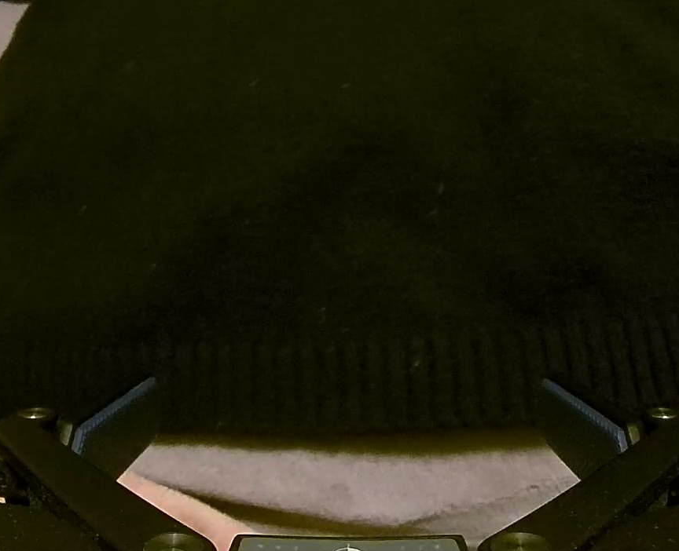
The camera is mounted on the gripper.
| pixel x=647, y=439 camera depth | 86 millimeters. |
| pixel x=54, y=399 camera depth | 222 millimeters. |
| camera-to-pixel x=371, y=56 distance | 272 millimeters. |
